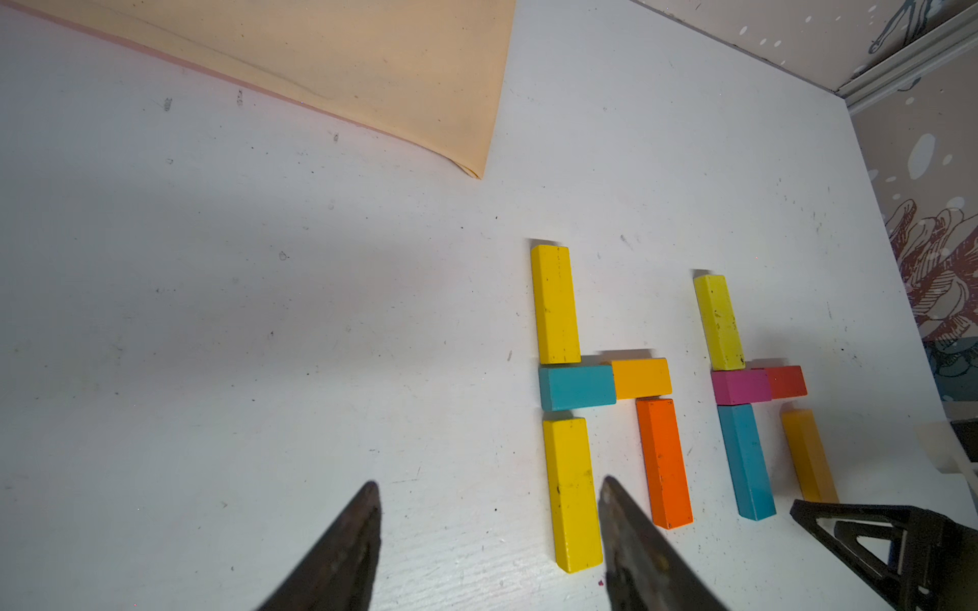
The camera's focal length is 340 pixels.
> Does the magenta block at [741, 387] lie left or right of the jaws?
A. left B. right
B. right
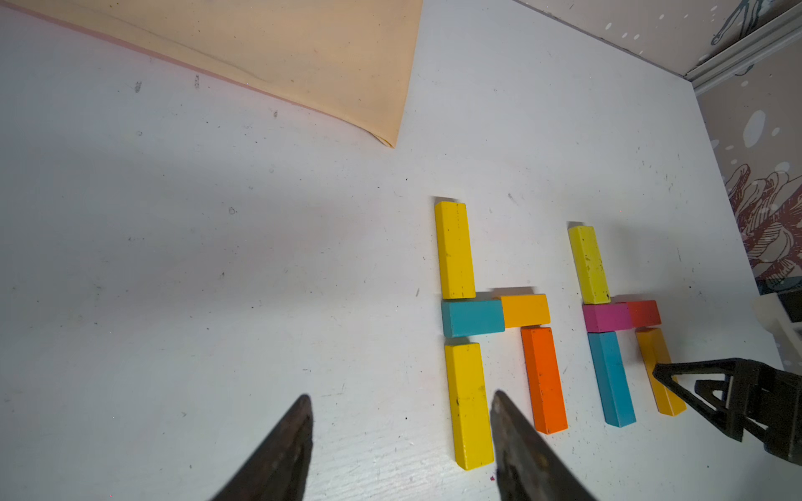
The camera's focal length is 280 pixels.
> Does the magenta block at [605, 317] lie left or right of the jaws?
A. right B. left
A. right
